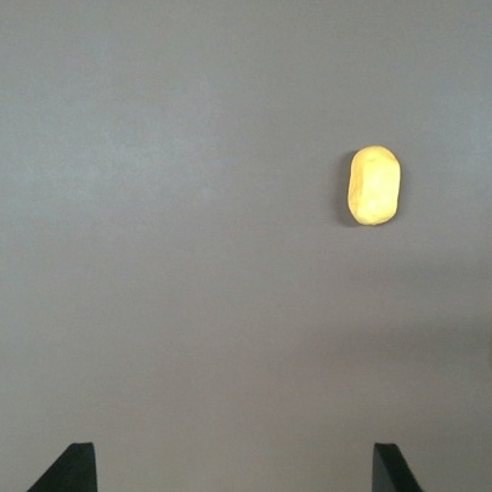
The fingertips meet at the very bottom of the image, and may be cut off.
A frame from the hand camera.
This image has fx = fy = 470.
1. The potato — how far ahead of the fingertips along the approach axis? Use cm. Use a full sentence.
The gripper's remaining advance to be level with the potato is 37.2 centimeters.
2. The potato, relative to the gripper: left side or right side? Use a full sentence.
To reach the potato, the hand has to go right.
